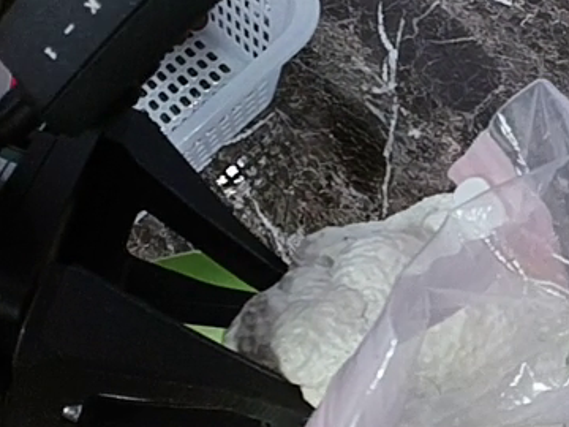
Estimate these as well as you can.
the depth at the spot at pixel x=316, y=147? In centimeters, please. 36.7 cm
Is the spot at pixel x=160, y=195 nearer to the point the photo was taken from than the spot at pixel x=109, y=362? no
Farther one, the spot at pixel x=361, y=340 or the spot at pixel x=73, y=40? the spot at pixel x=361, y=340
Depth check: which is nearer the camera, the spot at pixel x=278, y=274 or the spot at pixel x=122, y=321? the spot at pixel x=122, y=321
what's the real distance the spot at pixel x=73, y=40 to the spot at pixel x=122, y=321
In centimeters, please. 5.4 cm
